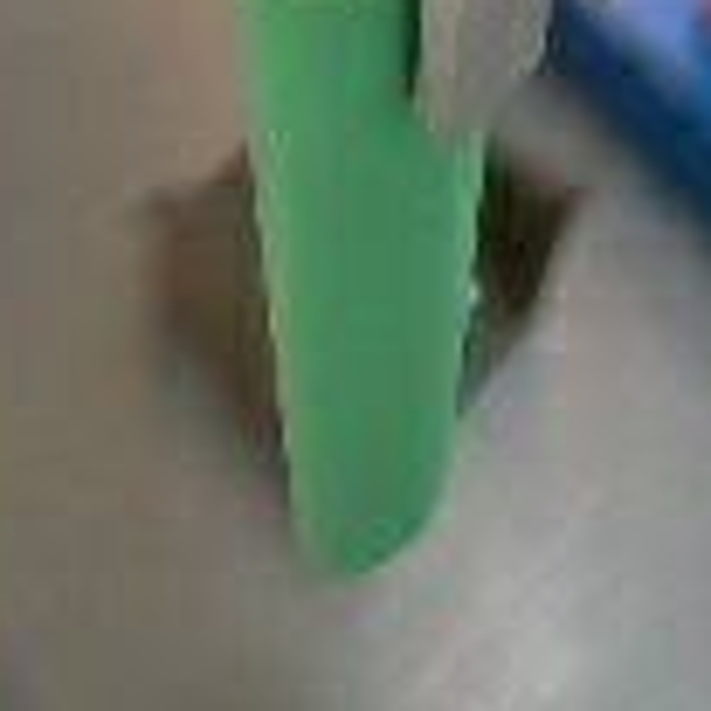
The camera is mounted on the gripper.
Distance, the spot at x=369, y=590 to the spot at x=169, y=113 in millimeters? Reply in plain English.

The actual distance between the spot at x=369, y=590 and the spot at x=169, y=113 is close to 171 mm.

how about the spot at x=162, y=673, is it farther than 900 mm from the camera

No

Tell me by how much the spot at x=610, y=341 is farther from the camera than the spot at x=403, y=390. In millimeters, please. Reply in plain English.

The depth of the spot at x=610, y=341 minus the depth of the spot at x=403, y=390 comes out to 233 mm.

